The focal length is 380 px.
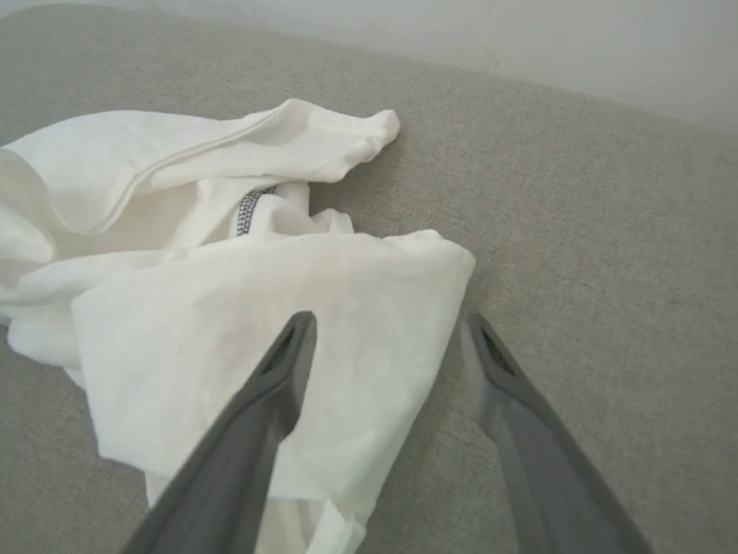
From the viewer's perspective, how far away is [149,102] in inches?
12.60

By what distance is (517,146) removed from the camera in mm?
263

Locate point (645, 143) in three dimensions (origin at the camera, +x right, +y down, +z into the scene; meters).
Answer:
(0.199, -0.096, 0.261)

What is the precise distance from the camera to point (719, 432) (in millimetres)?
159

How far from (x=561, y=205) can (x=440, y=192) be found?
0.08 m

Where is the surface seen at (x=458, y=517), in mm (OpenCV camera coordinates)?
(37, 100, 154)

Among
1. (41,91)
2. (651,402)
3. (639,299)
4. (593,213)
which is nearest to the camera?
(651,402)

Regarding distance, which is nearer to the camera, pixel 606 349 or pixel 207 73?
pixel 606 349

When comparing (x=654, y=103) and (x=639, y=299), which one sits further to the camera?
(x=654, y=103)

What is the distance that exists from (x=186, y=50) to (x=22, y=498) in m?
0.38

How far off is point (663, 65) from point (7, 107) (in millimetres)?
588

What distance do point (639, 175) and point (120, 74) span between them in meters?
0.44

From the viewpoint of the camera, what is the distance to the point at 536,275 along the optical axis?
0.20 meters

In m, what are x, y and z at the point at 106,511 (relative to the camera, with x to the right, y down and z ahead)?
(-0.117, 0.105, 0.171)

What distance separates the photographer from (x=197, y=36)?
0.40 m

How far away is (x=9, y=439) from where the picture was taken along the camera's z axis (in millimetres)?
192

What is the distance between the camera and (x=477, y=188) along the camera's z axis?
0.24m

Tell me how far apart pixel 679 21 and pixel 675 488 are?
0.35 meters

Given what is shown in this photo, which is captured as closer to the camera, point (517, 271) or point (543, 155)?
point (517, 271)

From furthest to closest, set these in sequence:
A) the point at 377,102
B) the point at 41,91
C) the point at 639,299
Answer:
the point at 41,91, the point at 377,102, the point at 639,299

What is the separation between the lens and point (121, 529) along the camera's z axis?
0.17 meters

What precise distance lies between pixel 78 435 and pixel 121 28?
0.45m

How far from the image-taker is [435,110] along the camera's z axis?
29.2cm
